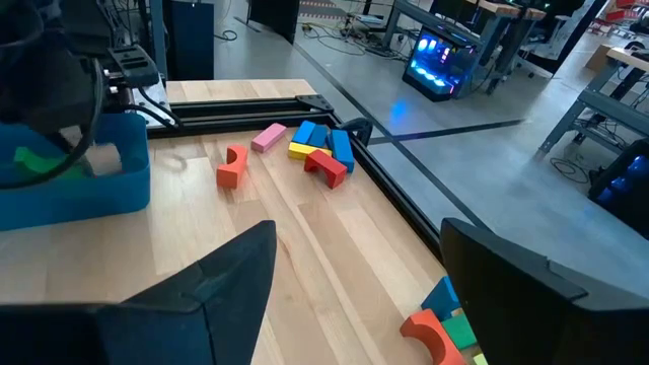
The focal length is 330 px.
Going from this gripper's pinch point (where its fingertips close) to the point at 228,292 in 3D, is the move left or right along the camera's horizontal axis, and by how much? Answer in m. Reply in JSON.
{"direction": "left", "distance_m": 0.030}

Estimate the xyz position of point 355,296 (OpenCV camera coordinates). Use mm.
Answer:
(37, 134, 376)

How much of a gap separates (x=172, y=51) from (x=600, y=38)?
5390mm

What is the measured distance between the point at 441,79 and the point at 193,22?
6.896ft

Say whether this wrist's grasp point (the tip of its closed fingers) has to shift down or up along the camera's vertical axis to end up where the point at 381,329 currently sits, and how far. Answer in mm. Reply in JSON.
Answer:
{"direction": "down", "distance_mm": 143}

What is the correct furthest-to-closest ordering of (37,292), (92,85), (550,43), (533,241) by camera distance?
(550,43), (533,241), (37,292), (92,85)

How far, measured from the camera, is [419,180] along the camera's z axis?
2010mm

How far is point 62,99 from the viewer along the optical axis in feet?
0.81

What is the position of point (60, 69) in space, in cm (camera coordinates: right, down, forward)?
(-20.3, -8.5, 25.1)

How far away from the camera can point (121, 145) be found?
1.469 ft

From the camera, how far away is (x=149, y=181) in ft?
1.26

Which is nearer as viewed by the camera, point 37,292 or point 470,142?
point 37,292

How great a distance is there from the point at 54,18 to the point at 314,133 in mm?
393

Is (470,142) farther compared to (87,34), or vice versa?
(470,142)

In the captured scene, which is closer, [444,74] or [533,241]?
[533,241]

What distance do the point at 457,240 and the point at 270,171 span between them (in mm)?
434

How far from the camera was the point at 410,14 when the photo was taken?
3199mm

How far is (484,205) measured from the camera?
1973 mm

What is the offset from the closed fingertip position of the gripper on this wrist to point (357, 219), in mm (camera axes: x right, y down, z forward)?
(39, 38, 363)

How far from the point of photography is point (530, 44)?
3742mm

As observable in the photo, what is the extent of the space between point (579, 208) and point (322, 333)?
8.291ft

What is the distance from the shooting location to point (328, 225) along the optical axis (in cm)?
45.2

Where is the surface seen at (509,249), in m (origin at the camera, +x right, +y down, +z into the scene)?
(0.045, 0.017, 0.078)

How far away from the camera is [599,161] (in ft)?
9.05

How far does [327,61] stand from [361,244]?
2.96 metres

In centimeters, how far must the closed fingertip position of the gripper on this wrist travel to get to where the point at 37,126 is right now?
28.3

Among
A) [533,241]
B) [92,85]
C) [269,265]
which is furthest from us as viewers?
[533,241]
